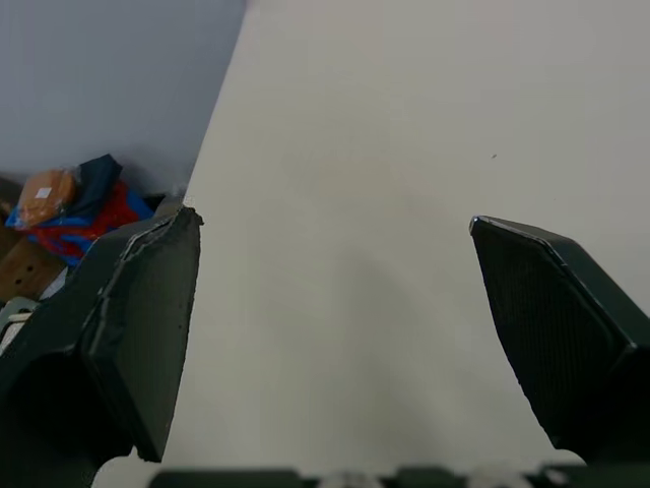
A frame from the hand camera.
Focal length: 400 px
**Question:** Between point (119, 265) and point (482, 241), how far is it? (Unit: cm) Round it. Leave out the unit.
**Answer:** 8

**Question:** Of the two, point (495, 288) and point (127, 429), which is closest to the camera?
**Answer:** point (127, 429)

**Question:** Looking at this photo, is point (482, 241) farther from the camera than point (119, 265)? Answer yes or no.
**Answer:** yes

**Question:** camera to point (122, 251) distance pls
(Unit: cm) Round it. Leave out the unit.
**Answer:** 7

